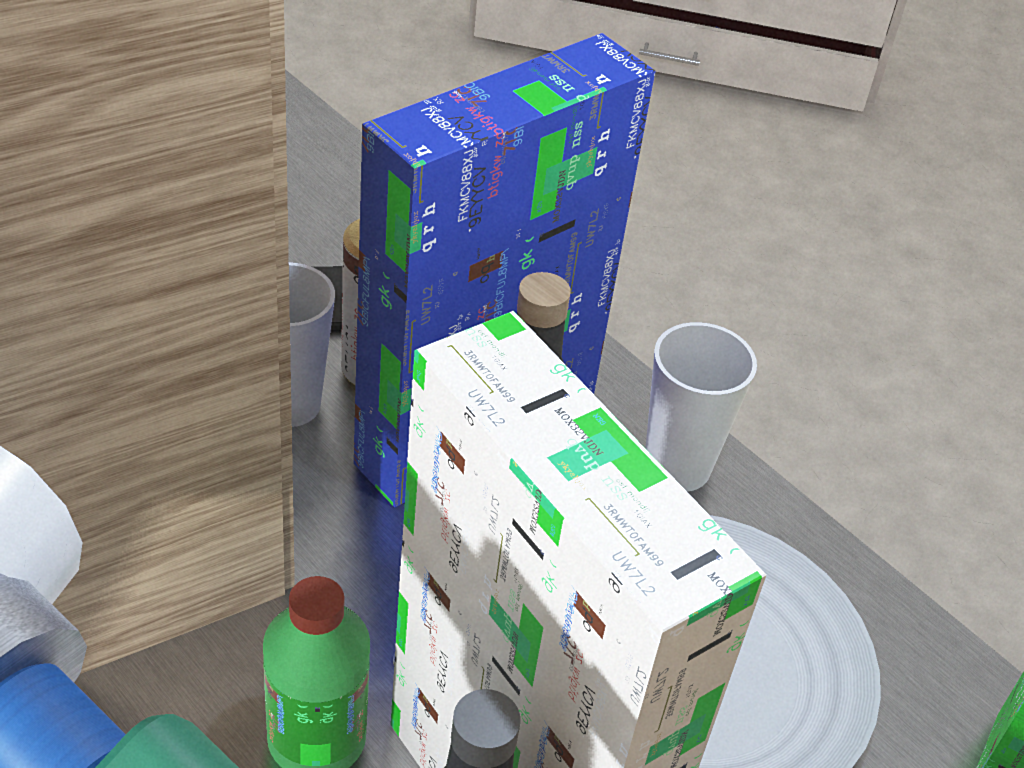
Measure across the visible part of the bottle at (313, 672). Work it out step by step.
True size ~ 5.8 cm
Opposite edges: (264, 672), (368, 672)
Apparent size = 368 - 264 = 104 px
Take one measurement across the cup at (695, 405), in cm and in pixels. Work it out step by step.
True size ~ 6.2 cm
Opposite edges: (651, 385), (733, 422)
Apparent size = sqrt((733 - 651)**2 + (422 - 385)**2) = 90 px
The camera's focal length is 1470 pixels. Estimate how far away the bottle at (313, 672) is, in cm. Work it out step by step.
Depth = focal length * true size / apparent size = 1470 * 5.8 / 104 = 82.0 cm
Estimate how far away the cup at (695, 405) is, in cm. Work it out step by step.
Depth = focal length * true size / apparent size = 1470 * 6.2 / 90 = 101.3 cm
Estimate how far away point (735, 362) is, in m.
1.029
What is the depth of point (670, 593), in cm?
59.3
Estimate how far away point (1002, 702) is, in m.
0.961
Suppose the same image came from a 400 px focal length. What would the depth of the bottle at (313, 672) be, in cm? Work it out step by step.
Depth = focal length * true size / apparent size = 400 * 5.8 / 104 = 22.3 cm
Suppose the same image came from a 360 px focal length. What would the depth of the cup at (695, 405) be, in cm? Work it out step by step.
Depth = focal length * true size / apparent size = 360 * 6.2 / 90 = 24.8 cm
